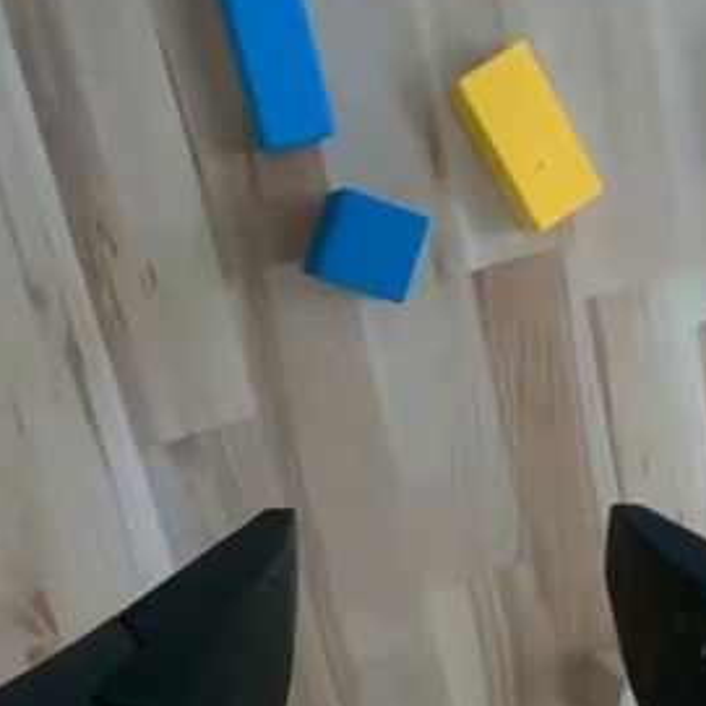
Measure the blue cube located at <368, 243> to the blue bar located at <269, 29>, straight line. Roughly 7 cm.
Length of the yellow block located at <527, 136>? I make the yellow block located at <527, 136> about 6 cm.
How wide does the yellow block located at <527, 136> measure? The yellow block located at <527, 136>: about 3 cm.
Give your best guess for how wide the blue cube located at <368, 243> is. Roughly 4 cm.
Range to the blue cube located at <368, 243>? Depth: 28 cm.
